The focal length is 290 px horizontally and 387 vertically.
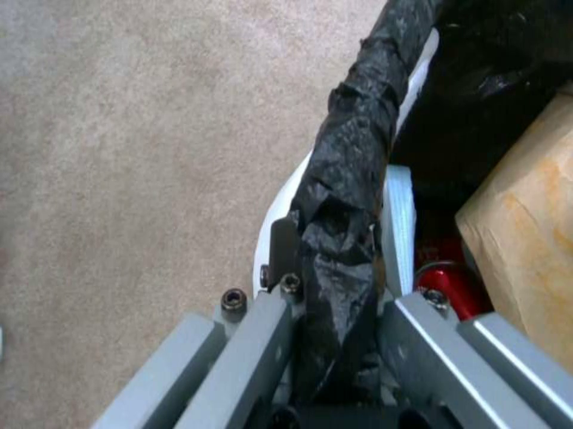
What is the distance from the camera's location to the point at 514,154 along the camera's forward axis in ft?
0.52

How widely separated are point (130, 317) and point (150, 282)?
37 millimetres

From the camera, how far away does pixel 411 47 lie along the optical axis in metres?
0.13

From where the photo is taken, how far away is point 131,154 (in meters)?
0.42

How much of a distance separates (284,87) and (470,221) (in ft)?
1.40

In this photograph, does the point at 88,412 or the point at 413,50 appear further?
the point at 88,412

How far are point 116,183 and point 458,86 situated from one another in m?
0.41

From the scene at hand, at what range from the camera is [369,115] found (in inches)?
4.36

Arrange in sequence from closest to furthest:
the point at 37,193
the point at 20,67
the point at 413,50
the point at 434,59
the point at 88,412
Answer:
the point at 413,50, the point at 434,59, the point at 88,412, the point at 37,193, the point at 20,67

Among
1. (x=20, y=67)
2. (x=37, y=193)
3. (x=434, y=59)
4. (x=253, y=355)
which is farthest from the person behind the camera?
(x=20, y=67)

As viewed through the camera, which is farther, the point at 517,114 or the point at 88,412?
the point at 88,412

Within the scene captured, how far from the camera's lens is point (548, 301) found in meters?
0.13

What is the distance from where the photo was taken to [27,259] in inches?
13.61

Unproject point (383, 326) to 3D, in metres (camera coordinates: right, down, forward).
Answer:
(0.032, 0.028, 0.095)

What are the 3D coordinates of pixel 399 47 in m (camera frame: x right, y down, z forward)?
(0.048, -0.052, 0.122)

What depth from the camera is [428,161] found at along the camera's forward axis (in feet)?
0.65

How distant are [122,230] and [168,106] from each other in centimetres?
16.9

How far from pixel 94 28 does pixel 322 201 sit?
56.4 cm

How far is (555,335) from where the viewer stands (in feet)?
0.43

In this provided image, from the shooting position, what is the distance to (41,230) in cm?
36.0

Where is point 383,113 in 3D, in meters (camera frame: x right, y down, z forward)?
(0.038, -0.029, 0.113)

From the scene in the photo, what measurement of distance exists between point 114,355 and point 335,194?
0.34 m

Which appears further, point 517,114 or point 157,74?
point 157,74
